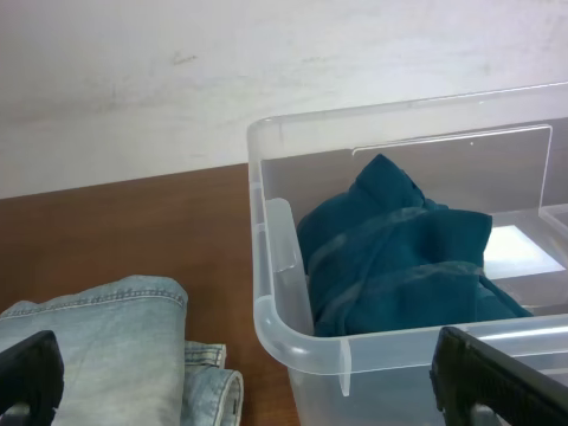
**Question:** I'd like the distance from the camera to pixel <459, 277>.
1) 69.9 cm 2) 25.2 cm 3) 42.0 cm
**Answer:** 2) 25.2 cm

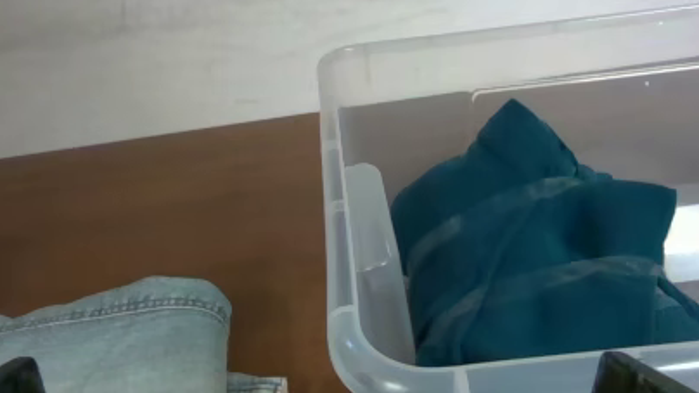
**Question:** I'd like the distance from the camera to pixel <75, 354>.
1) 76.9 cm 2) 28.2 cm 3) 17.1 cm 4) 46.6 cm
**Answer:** 2) 28.2 cm

